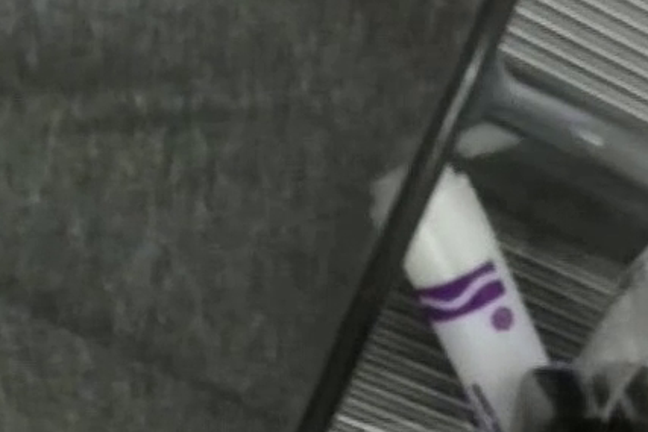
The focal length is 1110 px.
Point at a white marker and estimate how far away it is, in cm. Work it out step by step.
Position in the image: (465, 293)
Edge pixels: (434, 331), (519, 294)
Size in the image = √((519 - 434)² + (331 - 294)²) = 93 px
Real size ≈ 1.6 cm
Depth = focal length × real size / size in the image = 1110 × 1.6 / 93 = 19.1 cm
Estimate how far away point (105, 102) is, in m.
0.182
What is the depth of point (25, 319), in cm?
18.6
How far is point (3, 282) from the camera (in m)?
0.184
